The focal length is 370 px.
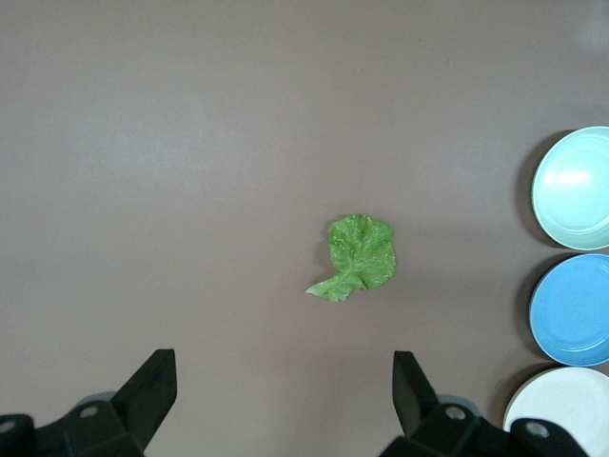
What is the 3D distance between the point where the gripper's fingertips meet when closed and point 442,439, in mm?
85

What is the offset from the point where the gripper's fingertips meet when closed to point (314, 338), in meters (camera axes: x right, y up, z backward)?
(0.022, -0.119, -0.466)

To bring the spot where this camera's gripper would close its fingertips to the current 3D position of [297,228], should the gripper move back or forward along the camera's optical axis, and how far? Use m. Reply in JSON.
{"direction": "forward", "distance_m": 0.442}

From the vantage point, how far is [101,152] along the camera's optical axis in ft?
1.898

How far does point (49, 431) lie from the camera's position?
0.343 ft

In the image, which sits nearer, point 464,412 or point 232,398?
point 464,412

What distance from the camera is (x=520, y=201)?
2.018 ft

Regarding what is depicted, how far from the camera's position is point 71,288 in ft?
1.980

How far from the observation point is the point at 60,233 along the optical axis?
59.2 centimetres

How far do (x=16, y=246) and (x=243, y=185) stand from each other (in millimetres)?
381

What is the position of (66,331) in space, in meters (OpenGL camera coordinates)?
(-0.405, -0.166, -0.613)

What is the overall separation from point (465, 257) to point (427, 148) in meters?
0.196

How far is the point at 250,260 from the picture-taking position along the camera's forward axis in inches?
24.00

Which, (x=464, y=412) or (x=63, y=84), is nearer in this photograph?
(x=464, y=412)

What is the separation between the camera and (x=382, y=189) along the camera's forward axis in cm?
60.4

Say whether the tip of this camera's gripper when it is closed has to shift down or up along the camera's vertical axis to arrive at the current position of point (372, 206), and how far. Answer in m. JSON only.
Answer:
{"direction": "up", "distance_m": 0.106}

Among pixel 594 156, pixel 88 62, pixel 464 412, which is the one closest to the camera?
pixel 464 412

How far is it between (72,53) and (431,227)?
2.056ft

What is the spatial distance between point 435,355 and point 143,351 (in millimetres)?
503

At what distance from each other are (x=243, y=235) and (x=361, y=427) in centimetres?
40.2

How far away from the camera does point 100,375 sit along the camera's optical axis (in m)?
0.624

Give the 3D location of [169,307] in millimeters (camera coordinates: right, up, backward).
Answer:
(-230, -126, -614)

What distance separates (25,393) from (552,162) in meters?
0.963

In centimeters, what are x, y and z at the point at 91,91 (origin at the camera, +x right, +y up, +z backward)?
(-33.4, 21.8, -56.6)

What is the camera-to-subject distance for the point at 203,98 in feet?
1.884

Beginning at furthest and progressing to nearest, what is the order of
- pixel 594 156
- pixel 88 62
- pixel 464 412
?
pixel 594 156
pixel 88 62
pixel 464 412
